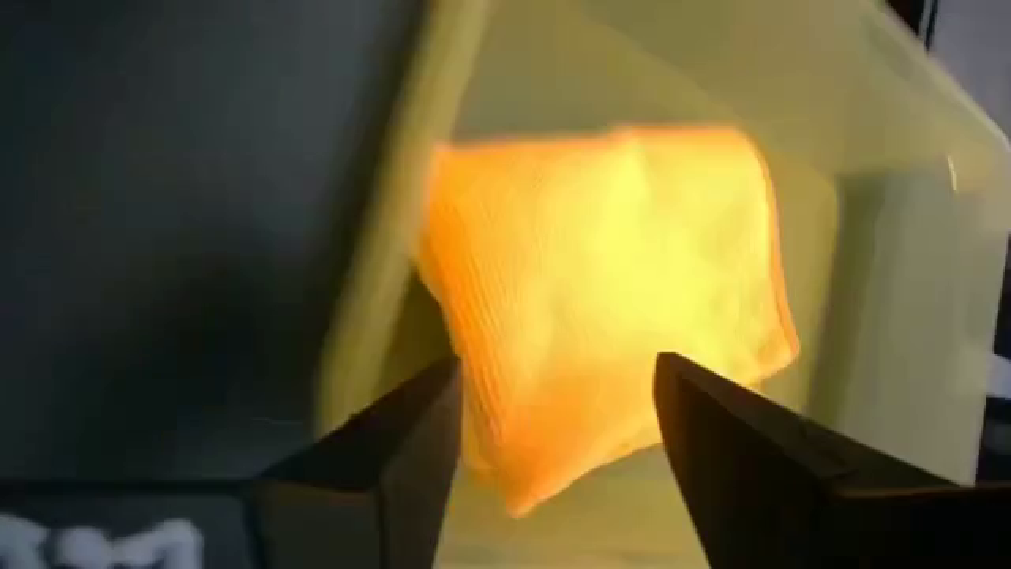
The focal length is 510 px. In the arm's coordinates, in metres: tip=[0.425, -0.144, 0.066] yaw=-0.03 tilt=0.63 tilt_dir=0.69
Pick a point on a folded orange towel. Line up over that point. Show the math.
Folded orange towel: at (608, 301)
Where the gripper would land: (499, 361)
Offset right in the picture ≈ 0.037 m
Offset up in the picture ≈ 0.016 m
Picture right, in the arm's axes = (cos(yaw), sin(yaw)) = (cos(-0.03), sin(-0.03)) = (1.000, -0.030)
Picture up, in the arm's axes = (-sin(yaw), cos(yaw)) = (0.030, 1.000)
Move = offset right · picture right + offset up · picture up = 0.037 · (1.000, -0.030) + 0.016 · (0.030, 1.000) = (0.037, 0.015) m
Target = tip + move = (0.425, -0.144) + (0.037, 0.015) = (0.462, -0.129) m
Length of the move = √(0.037² + 0.015²) = 0.040 m
Lined up before the move (within 0.02 m)? 0.040 ≥ 0.02, so no
